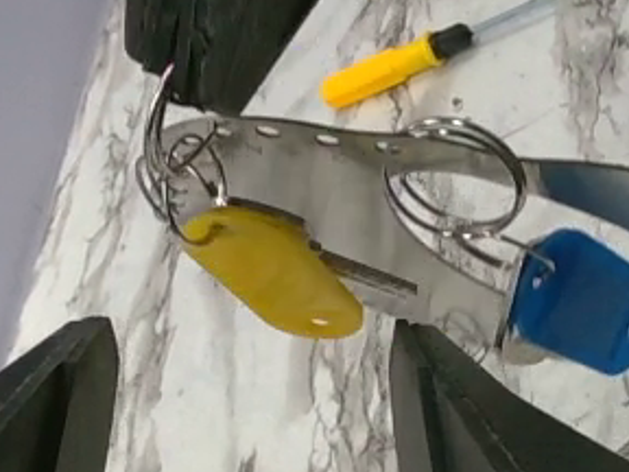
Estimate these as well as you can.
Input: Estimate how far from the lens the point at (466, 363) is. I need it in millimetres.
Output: approximately 121 millimetres
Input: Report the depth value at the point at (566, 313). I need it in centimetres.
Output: approximately 15.6 centimetres
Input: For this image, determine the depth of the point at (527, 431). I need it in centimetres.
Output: approximately 9.6 centimetres
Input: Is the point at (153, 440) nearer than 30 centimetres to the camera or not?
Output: no
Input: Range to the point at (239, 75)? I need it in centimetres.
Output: approximately 12.0 centimetres
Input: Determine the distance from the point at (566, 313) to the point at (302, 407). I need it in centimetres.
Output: approximately 29.3 centimetres
